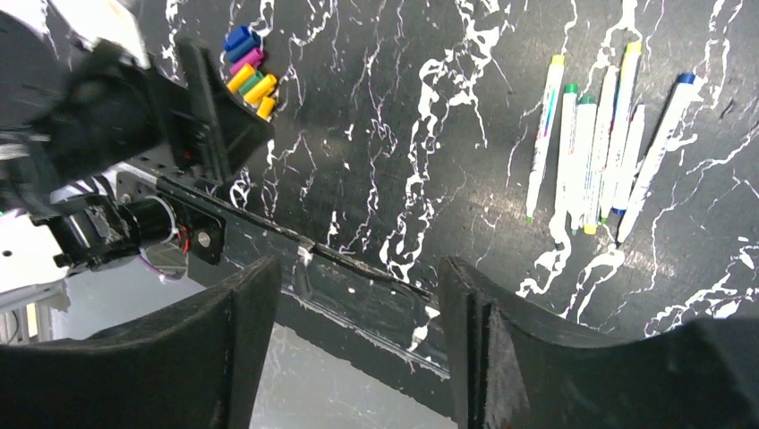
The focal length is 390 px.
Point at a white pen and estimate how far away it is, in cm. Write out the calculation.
Pixel: (684, 94)
Edge pixels: (618, 244), (691, 74)
Span in the image = sqrt((691 - 618)^2 + (244 - 74)^2) = 185 px
Actual span ≈ 13.1 cm
Depth = focal length * actual span / span in the image = 390 * 13.1 / 185 = 27.6 cm
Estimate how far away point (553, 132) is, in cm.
31.5
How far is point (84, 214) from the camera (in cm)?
40.7
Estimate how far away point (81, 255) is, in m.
0.395
